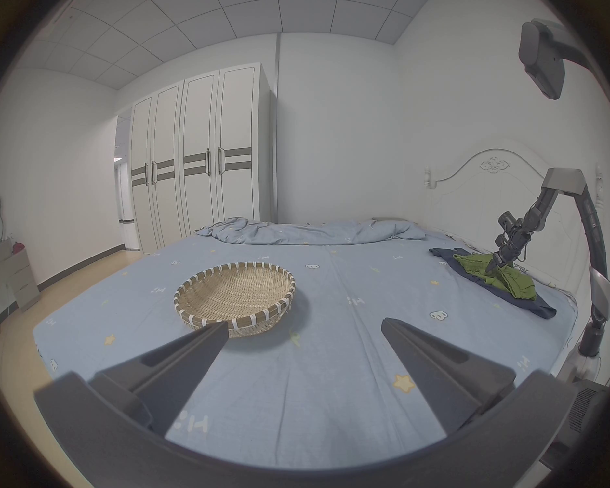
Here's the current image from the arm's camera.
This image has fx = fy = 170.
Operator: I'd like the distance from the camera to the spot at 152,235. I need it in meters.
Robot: Its depth is about 1.443 meters.
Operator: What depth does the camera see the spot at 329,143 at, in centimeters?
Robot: Its depth is about 170.5 centimeters.
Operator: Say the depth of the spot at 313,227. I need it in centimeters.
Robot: The camera is 102.2 centimeters from the spot at 313,227.
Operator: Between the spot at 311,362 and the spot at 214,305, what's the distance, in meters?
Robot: About 0.279 meters, straight-line.
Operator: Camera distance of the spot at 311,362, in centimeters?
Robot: Roughly 25.9 centimeters.
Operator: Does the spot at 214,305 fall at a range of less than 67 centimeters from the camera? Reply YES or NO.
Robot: YES
